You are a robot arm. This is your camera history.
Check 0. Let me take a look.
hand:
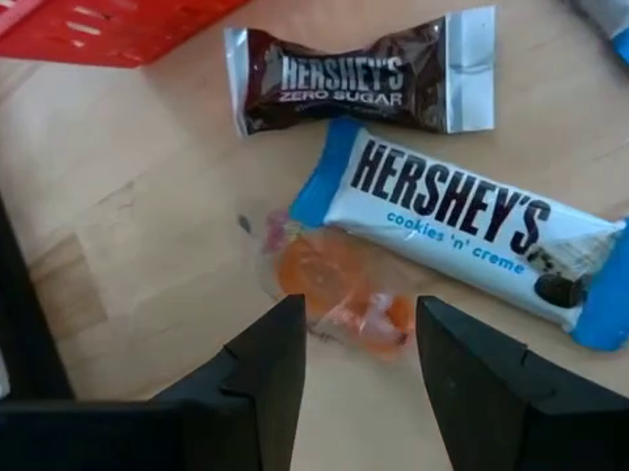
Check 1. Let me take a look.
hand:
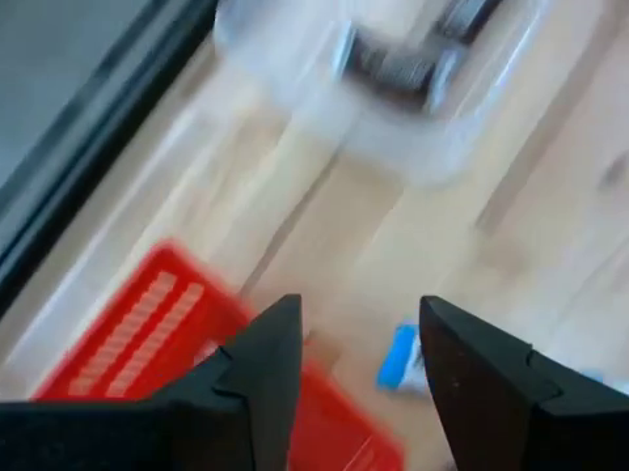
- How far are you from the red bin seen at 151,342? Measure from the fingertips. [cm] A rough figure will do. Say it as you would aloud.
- Seventeen centimetres
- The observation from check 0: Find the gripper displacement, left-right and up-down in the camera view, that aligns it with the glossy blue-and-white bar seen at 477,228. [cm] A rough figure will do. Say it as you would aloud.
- Three centimetres right, then two centimetres up
